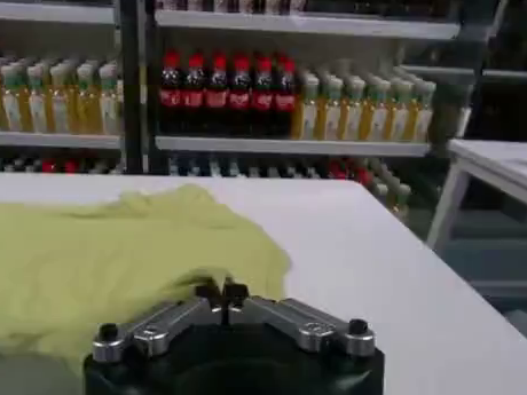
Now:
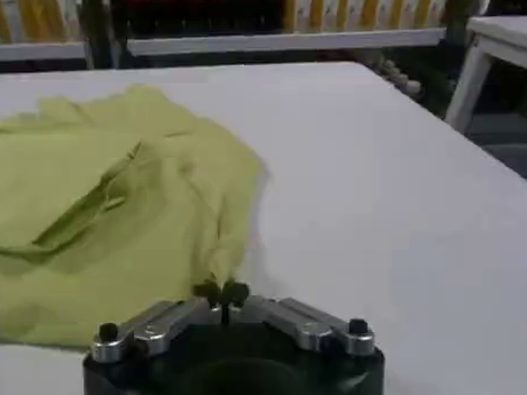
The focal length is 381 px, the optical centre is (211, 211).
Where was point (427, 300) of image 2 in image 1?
out of view
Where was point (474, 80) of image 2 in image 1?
[457, 191]
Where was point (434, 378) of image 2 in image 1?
out of view
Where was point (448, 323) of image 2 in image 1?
out of view
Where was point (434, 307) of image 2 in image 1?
out of view
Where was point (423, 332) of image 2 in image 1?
out of view
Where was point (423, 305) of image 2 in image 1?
out of view
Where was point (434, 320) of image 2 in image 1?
out of view
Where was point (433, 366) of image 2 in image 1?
out of view
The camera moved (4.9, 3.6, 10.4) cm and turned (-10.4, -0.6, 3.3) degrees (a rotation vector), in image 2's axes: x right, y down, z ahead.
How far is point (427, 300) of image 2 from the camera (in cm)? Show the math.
Match in image 1: out of view, so can't triangulate
Estimated depth ≈ 22.2 cm
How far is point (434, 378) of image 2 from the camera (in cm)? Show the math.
Match in image 1: out of view, so can't triangulate
Estimated depth ≈ 18.5 cm
